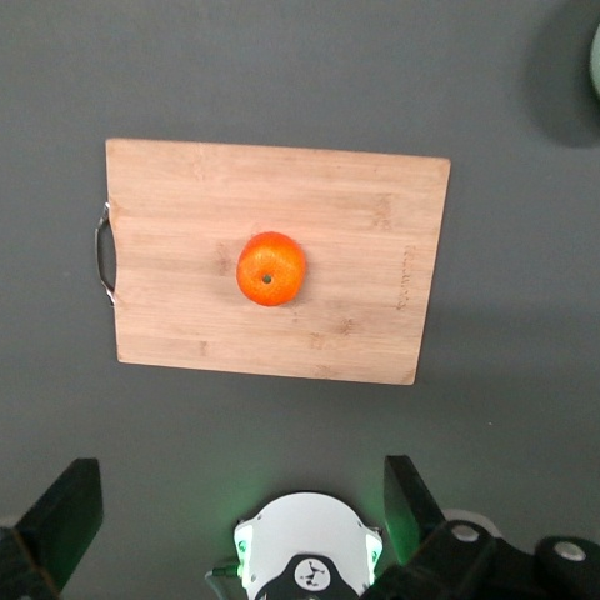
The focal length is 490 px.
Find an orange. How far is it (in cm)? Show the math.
Pixel: (273, 265)
Opposite edges: (255, 302), (288, 236)
Apparent size = √((288 − 255)² + (302 − 236)²) = 74 px
True size ≈ 7.0 cm
Depth = focal length × true size ÷ apparent size = 490 × 7.0 ÷ 74 = 46.4 cm
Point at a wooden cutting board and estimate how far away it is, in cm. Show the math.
Pixel: (361, 211)
Opposite edges: (115, 250), (431, 271)
Apparent size = √((431 − 115)² + (271 − 250)²) = 317 px
True size ≈ 32.2 cm
Depth = focal length × true size ÷ apparent size = 490 × 32.2 ÷ 317 = 49.8 cm
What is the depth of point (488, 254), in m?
0.488
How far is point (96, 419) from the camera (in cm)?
57.2
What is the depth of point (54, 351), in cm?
54.8
